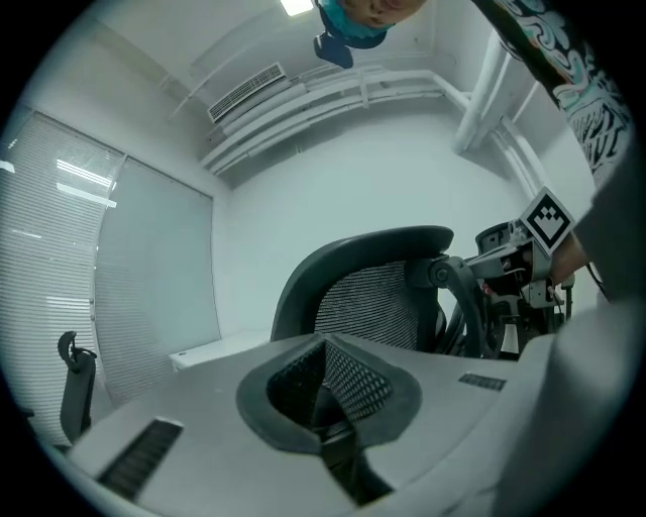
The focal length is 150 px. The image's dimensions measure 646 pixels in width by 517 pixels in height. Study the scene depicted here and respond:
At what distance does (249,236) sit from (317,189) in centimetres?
94.2

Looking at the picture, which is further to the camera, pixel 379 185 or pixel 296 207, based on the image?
pixel 296 207

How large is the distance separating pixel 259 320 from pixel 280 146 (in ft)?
7.169

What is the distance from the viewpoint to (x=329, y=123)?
1.567 m

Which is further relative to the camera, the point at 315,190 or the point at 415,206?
the point at 315,190

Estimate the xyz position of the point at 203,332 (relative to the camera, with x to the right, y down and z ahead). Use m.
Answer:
(-1.133, 0.716, 1.147)

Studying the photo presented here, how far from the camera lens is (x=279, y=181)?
1.656 meters

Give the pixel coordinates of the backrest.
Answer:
(375, 290)

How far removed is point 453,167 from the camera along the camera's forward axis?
3.535 ft

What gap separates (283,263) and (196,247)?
0.929m

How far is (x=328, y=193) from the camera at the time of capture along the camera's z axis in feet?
4.714

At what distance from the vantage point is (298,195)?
154.3cm

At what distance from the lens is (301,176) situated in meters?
1.568

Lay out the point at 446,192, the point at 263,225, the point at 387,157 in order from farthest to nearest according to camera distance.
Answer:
the point at 263,225 → the point at 387,157 → the point at 446,192

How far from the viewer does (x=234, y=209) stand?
183.8 centimetres

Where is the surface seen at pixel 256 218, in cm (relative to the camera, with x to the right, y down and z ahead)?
(-77.1, -45.8, 168.2)

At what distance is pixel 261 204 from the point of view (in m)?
1.689

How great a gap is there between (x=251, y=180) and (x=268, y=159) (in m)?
0.367
